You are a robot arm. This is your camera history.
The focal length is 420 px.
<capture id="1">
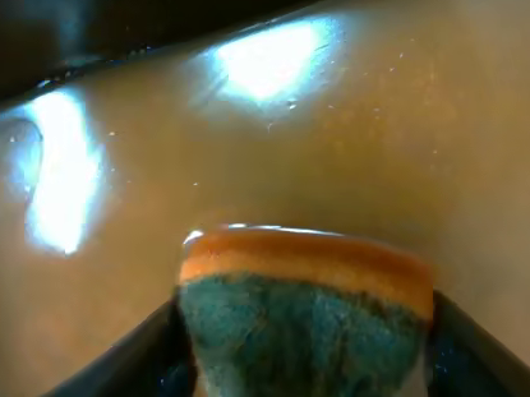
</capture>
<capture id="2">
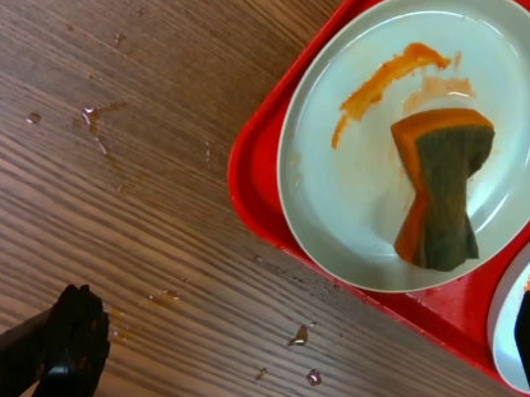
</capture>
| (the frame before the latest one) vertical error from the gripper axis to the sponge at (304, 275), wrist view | up: 1.9 centimetres |
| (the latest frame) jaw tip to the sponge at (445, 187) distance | 15.9 centimetres |
